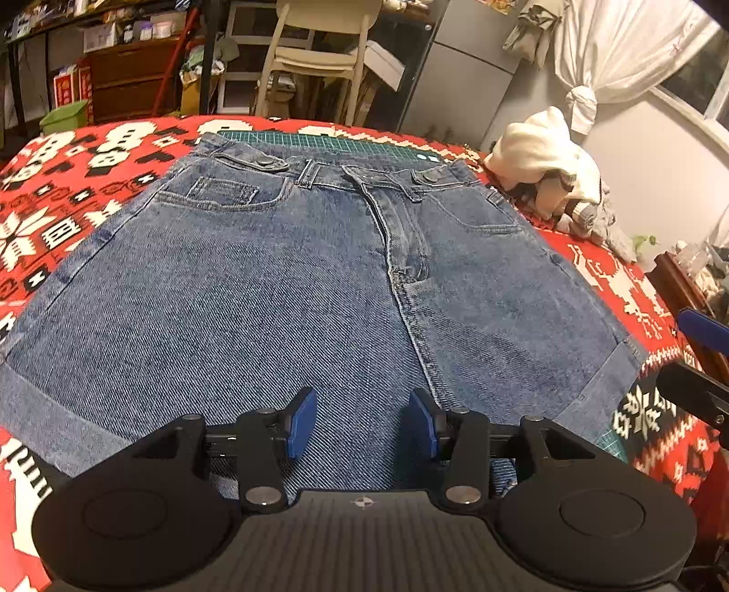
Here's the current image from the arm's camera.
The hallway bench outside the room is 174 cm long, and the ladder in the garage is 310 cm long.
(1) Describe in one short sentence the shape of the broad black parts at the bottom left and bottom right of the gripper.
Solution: They are broad and rounded, roughly oval.
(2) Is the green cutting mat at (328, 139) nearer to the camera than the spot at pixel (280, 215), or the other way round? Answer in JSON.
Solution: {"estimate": "spot at pixel (280, 215)"}
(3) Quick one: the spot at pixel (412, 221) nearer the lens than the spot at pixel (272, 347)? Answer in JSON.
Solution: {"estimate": false}
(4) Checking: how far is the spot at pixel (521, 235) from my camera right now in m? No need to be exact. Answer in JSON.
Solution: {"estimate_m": 0.33}
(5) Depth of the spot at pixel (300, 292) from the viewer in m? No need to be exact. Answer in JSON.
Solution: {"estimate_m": 0.21}
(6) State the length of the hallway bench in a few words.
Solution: 174 cm long
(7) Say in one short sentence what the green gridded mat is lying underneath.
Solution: The green gridded mat is under the blue denim garment.
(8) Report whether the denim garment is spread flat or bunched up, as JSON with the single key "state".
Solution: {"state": "spread flat"}
